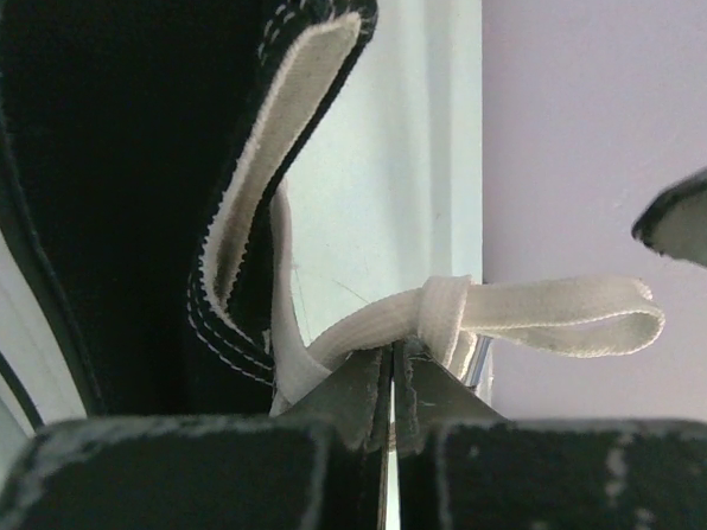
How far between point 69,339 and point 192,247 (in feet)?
0.08

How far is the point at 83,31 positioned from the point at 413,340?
0.08 m

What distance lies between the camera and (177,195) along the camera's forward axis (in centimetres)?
8.4

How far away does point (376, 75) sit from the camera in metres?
0.27

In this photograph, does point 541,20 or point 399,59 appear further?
point 541,20

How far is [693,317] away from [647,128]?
259 mm

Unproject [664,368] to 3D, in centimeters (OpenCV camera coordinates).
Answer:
(43.5, 14.5, 67.2)

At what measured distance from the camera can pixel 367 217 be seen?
27.0 centimetres

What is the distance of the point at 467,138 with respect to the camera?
49.9 cm

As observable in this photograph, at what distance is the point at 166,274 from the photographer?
0.290 ft

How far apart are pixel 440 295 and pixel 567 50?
0.57 metres

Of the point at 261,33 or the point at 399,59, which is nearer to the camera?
the point at 261,33

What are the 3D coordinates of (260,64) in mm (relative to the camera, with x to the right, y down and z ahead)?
(-12, -25, 65)

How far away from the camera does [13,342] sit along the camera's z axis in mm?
87

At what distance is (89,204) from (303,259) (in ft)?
0.43

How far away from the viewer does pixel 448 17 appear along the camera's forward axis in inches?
15.72

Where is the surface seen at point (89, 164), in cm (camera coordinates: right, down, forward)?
(-3.8, -1.5, 7.7)

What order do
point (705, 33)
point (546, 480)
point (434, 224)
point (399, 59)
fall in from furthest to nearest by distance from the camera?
point (705, 33), point (434, 224), point (399, 59), point (546, 480)

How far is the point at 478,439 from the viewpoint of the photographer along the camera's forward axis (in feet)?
0.11

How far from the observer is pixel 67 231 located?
0.257 feet

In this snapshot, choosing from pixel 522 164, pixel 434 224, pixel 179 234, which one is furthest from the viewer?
pixel 522 164

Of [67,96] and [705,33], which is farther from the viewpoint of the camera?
[705,33]

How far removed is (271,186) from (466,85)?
16.97 inches
